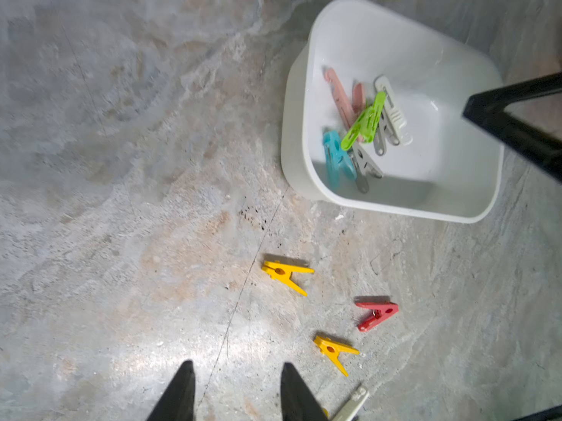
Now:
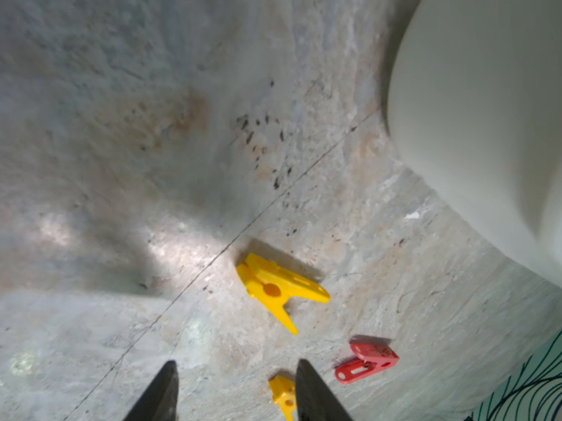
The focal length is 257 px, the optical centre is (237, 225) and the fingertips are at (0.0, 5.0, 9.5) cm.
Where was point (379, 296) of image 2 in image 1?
[353, 266]
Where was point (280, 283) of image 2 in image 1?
[282, 266]
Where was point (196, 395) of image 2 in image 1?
[272, 355]
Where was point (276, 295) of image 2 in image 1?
[283, 273]
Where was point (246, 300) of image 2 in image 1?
[274, 285]
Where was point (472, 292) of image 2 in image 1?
[430, 246]
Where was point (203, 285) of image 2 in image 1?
[251, 282]
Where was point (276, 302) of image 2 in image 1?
[286, 278]
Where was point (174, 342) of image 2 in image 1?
[248, 317]
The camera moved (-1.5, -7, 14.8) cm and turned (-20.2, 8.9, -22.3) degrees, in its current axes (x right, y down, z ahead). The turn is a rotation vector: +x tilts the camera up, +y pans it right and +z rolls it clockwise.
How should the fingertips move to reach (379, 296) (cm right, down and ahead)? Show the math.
In image 1: (353, 266)
Lens distortion: small
With the camera's turn undone = (353, 266) rotated by (20.2, -8.9, 22.3) degrees = (301, 208)
Parallax in y = 208 - 296 = -88 px
Pixels from centre = 208 - 225 = -17 px
Depth = (focal length * move down - pixels from centre * move ahead) / parallax = (257 * (-7) - (-17) * 14.8) / (-88) = (-1799 - (-251.6)) / (-88) = -1547.4 / (-88) = 17.6 cm
Right of the camera: about 9.7 cm
Down from the camera: about 4.6 cm
From the fingertips = (right, down, depth) - fingertips = (9.7, 4.6, 17.6) - (0.0, 5.0, 9.5) = (9.7, -0.4, 8.1) cm
Between the fingers? no
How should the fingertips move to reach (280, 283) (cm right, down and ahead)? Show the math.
In image 1: (282, 266)
Lens distortion: small
With the camera's turn undone = (282, 266) rotated by (20.2, -8.9, 22.3) degrees = (241, 183)
Parallax in y = 183 - 283 = -100 px
Pixels from centre = 183 - 225 = -42 px
Depth = (focal length * move down - pixels from centre * move ahead) / parallax = (257 * (-7) - (-42) * 14.8) / (-100) = (-1799 - (-621.6)) / (-100) = -1177.4 / (-100) = 11.8 cm
Right of the camera: about 2.0 cm
Down from the camera: about 2.5 cm
From the fingertips = (right, down, depth) - fingertips = (2.0, 2.5, 11.8) - (0.0, 5.0, 9.5) = (2.0, -2.5, 2.3) cm
Between the fingers? no
